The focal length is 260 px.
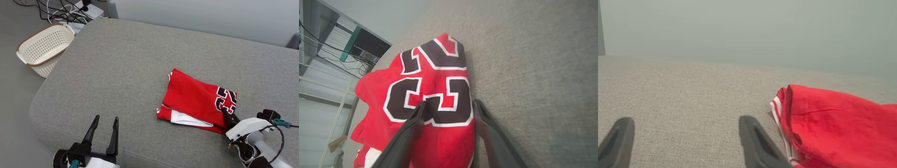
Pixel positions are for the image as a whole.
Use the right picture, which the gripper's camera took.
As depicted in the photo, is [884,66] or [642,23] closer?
[642,23]

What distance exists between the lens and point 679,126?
0.319m

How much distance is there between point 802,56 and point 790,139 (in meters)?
0.604

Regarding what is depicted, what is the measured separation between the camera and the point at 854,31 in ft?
2.812

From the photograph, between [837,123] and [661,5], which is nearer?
[837,123]

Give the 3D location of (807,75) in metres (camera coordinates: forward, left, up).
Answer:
(0.536, -0.110, 0.014)

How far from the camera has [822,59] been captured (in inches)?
34.82

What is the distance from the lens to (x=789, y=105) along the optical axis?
0.332 meters

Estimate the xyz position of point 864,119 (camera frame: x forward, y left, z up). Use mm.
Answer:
(308, -123, -39)

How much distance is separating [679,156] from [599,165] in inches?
8.53

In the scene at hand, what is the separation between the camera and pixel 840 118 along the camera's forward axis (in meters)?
0.308

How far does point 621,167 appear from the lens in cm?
7.2

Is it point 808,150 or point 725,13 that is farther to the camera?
point 725,13

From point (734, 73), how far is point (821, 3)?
43.6 cm

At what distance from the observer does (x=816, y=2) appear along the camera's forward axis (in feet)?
2.680

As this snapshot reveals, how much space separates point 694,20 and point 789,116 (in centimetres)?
57.4

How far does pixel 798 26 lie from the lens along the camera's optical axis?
2.752 feet

